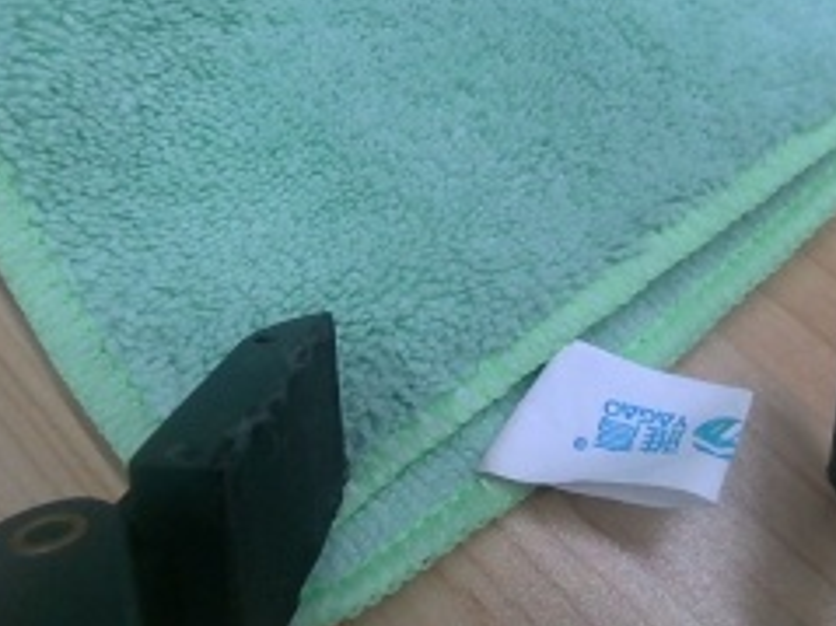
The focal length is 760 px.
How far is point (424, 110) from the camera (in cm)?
12.5
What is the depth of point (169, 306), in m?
0.096
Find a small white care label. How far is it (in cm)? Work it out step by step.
Position in the image: (620, 431)
Edges: (524, 405), (729, 464)
Apparent span = √((729 - 524)² + (464 - 405)²) = 213 px
Physical span ≈ 2.8 cm
Depth = focal length · physical span / apparent span = 760 · 2.8 / 213 = 10.0 cm
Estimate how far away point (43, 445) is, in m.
0.107
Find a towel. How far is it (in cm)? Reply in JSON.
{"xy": [484, 127], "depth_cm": 12.4}
